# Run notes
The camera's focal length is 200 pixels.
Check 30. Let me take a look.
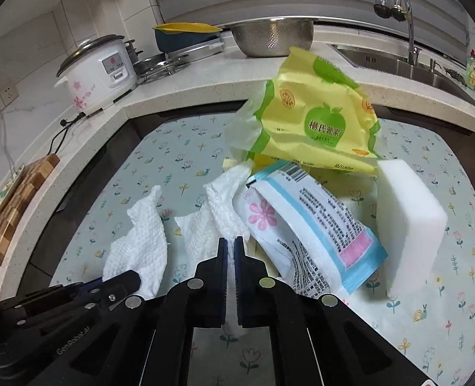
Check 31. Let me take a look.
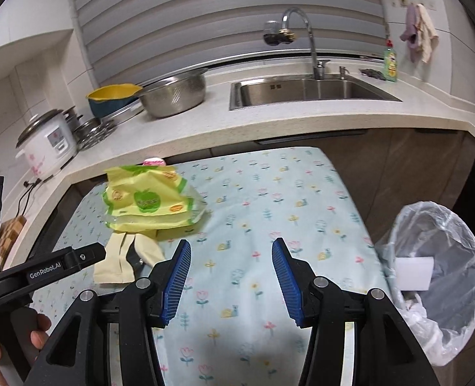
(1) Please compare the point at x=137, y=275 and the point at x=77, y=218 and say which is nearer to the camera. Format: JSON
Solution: {"value": "point at x=137, y=275"}
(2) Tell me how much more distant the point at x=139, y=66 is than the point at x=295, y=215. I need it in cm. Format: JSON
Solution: {"value_cm": 49.7}
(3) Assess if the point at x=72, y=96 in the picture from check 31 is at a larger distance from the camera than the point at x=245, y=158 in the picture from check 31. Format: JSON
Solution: {"value": true}
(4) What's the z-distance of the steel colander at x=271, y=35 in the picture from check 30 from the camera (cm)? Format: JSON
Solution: {"value_cm": 38.4}
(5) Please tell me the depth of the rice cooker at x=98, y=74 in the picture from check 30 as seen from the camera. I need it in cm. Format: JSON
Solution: {"value_cm": 38.7}
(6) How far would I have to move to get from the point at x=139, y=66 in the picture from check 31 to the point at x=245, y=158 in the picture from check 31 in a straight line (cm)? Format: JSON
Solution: {"value_cm": 85.2}
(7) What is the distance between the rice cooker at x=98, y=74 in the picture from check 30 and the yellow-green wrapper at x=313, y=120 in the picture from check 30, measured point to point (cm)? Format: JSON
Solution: {"value_cm": 57.5}
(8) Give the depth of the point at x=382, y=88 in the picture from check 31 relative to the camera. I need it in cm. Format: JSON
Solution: {"value_cm": 55.6}
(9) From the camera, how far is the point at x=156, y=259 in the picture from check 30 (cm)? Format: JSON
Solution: {"value_cm": 16.2}
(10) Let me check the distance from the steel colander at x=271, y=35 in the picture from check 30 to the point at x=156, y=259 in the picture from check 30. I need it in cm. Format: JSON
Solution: {"value_cm": 53.0}
